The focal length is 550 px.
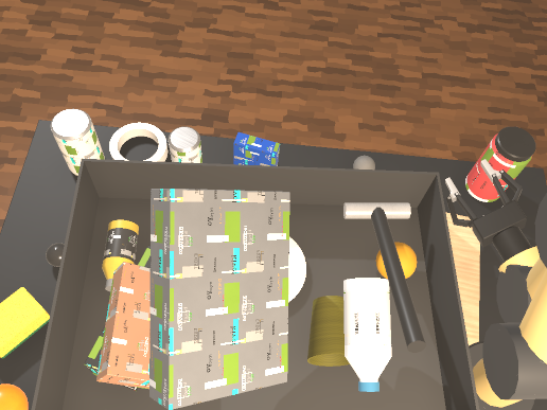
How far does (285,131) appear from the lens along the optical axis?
2.275 m

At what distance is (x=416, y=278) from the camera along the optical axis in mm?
969

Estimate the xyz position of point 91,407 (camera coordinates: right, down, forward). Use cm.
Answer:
(-27.3, 30.4, 83.2)

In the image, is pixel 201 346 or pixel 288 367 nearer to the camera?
pixel 201 346

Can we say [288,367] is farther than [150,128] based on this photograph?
No

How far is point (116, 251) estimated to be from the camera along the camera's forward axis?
2.972 ft

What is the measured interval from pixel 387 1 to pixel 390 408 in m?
2.312

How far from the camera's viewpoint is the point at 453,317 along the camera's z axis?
0.844 meters

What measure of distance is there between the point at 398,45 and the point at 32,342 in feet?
7.128

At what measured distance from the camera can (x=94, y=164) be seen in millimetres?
918

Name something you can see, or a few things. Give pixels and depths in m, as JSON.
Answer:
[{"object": "bottle", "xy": [367, 328], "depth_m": 0.770}, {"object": "can", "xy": [75, 138], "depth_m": 0.931}, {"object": "sponge", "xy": [11, 322], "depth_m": 0.852}, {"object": "jar", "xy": [500, 158], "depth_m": 0.949}]

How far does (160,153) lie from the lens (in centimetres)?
104.2

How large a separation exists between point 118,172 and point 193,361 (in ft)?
1.249

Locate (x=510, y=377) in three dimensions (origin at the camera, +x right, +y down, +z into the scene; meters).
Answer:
(0.308, 0.224, 0.697)

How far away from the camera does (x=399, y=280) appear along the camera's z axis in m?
0.781

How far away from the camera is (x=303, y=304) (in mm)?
932

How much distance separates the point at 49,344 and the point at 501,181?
2.609 feet
